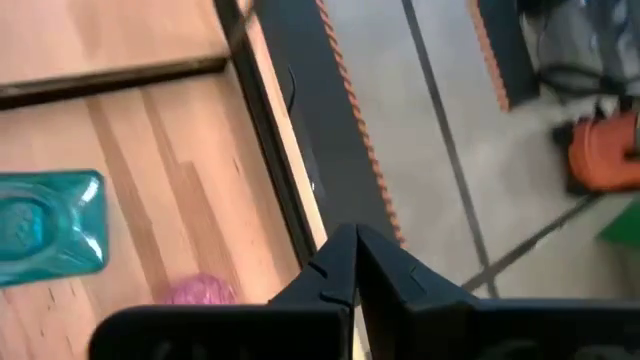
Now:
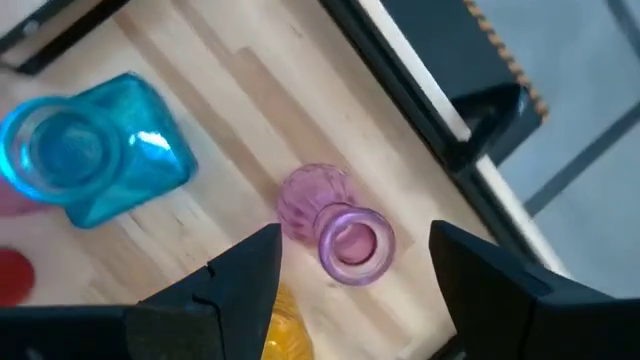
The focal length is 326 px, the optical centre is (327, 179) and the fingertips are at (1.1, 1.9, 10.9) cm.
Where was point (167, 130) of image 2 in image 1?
[104, 225]
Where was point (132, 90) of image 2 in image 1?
[91, 185]
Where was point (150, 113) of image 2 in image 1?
[96, 212]
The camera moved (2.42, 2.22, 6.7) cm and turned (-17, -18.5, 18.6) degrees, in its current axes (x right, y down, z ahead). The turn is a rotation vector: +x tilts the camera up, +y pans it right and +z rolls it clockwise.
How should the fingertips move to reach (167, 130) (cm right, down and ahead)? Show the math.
In image 1: (104, 225)
Lens distortion: small
Corrected for the turn = (104, 225) rotated by (17, 18.5, -18.6) degrees = (243, 172)
Disparity in x = 243 − 167 = 76 px
Pixels from centre = 243 − 327 = -84 px
Depth = (focal length × move right − pixels from centre × move ahead) / disparity = (326 × 2.42 − (-84) × 6.7) / 76 = (788.92 − (-562.8)) / 76 = 1351.72 / 76 = 17.8 cm
Right of the camera = (x − centre x) × depth / focal length = (167 − 327) × 17.8 / 326 = -8.7 cm
Down from the camera = (y − centre y) × depth / focal length = (130 − 179) × 17.8 / 326 = -2.7 cm
Offset = (right, down, depth) − fingertips = (-8.7, -2.7, 17.8) − (1.1, 1.9, 10.9) = (-9.8, -4.6, 6.9) cm
Is that point where the fingertips would close? no
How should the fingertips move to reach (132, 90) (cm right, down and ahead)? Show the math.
In image 1: (91, 185)
Lens distortion: small
Corrected for the turn = (91, 185) rotated by (17, 18.5, -18.6) degrees = (220, 144)
Disparity in x = 220 − 132 = 88 px
Pixels from centre = 220 − 327 = -107 px
Depth = (focal length × move right − pixels from centre × move ahead) / disparity = (326 × 2.42 − (-107) × 6.7) / 88 = (788.92 − (-716.9)) / 88 = 1505.82 / 88 = 17.1 cm
Right of the camera ≈ -10.3 cm
Down from the camera ≈ -4.8 cm
Offset = (right, down, depth) − fingertips = (-10.3, -4.8, 17.1) − (1.1, 1.9, 10.9) = (-11.4, -6.7, 6.2) cm
Is that point where the fingertips would close? no
